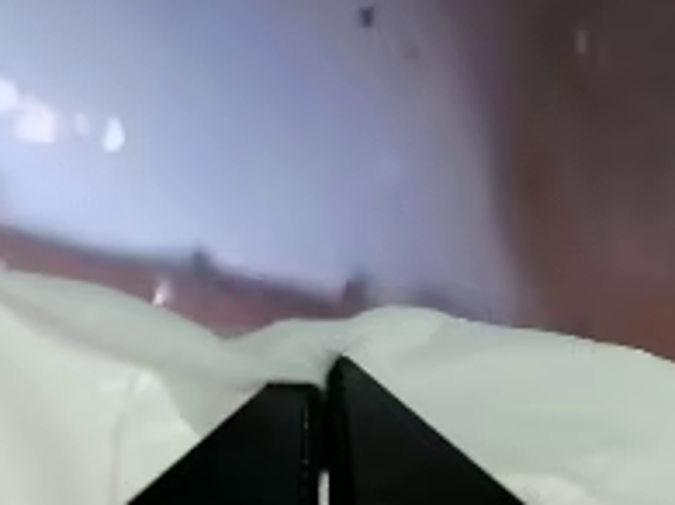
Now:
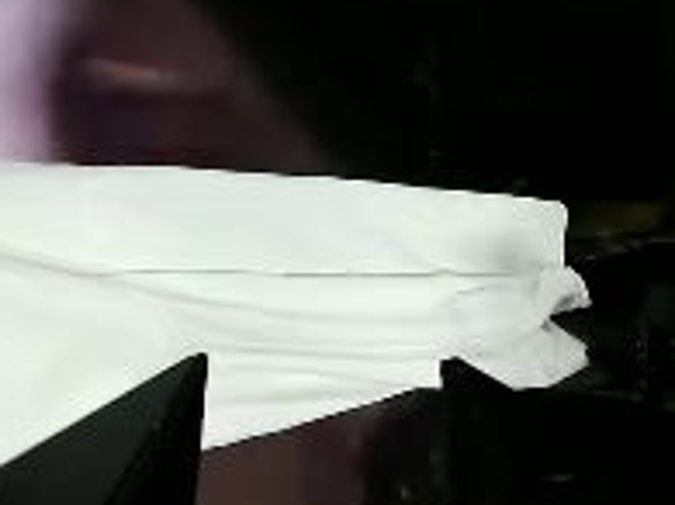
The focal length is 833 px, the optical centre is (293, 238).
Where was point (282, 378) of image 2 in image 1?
out of view
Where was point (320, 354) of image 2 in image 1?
out of view
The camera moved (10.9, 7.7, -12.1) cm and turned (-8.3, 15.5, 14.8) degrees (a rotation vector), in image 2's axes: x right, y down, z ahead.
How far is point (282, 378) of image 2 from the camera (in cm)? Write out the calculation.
Same point in image 1: out of view, so can't triangulate
Estimated depth: about 52.2 cm
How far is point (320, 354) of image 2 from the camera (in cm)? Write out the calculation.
Same point in image 1: out of view, so can't triangulate
Estimated depth: about 54.4 cm
